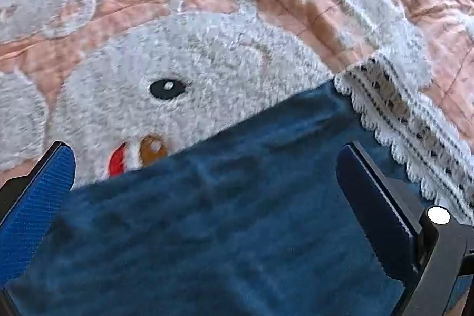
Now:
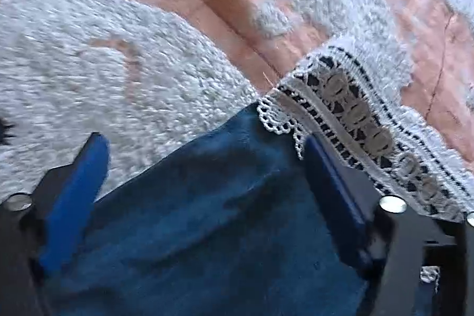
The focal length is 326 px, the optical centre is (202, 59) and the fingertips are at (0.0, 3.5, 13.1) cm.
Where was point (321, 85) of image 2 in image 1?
[368, 72]
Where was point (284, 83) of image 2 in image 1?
[348, 69]
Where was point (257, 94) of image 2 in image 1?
[334, 75]
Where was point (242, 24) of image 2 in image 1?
[328, 41]
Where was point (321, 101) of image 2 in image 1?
[368, 80]
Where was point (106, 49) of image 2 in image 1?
[249, 48]
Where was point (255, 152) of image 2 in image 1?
[331, 99]
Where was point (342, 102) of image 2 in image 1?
[379, 82]
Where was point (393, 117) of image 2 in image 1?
[410, 96]
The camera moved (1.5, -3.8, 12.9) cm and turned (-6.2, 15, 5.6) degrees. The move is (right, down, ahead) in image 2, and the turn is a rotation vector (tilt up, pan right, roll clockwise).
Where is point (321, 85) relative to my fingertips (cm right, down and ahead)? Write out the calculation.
Match in image 1: (368, 72)
Lens distortion: noticeable, but triangulation still works here
Corrected for the turn = (368, 72) rotated by (6.2, -15, -5.6) degrees = (270, 26)
Disparity in y = 26 - 85 = -59 px
Pixels from centre = 26 - 59 = -33 px
Depth = (focal length · move down - pixels from centre · move ahead) / disparity = (326 · (-3.8) - (-33) · 12.9) / (-59) = (-1238.8 - (-425.7)) / (-59) = -813.1 / (-59) = 13.8 cm
Right of the camera ≈ 5.3 cm
Down from the camera ≈ 1.2 cm
From the fingertips = (right, down, depth) - fingertips = (5.3, 1.2, 13.8) - (0.0, 3.5, 13.1) = (5.3, -2.3, 0.7) cm
Would the fingertips close on that exact spot? no
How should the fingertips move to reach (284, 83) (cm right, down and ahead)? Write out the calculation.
Match in image 1: (348, 69)
Lens distortion: noticeable, but triangulation still works here
Corrected for the turn = (348, 69) rotated by (6.2, -15, -5.6) degrees = (253, 25)
Disparity in y = 25 - 83 = -58 px
Pixels from centre = 25 - 59 = -34 px
Depth = (focal length · move down - pixels from centre · move ahead) / disparity = (326 · (-3.8) - (-34) · 12.9) / (-58) = (-1238.8 - (-438.6)) / (-58) = -800.2 / (-58) = 13.8 cm
Right of the camera = (x - centre x) · depth / focal length = (284 - 202) · 13.8 / 326 = 3.5 cm
Down from the camera = (y - centre y) · depth / focal length = (83 - 59) · 13.8 / 326 = 1.0 cm
From the fingertips = (right, down, depth) - fingertips = (3.5, 1.0, 13.8) - (0.0, 3.5, 13.1) = (3.5, -2.5, 0.7) cm
Would the fingertips close on that exact spot? no
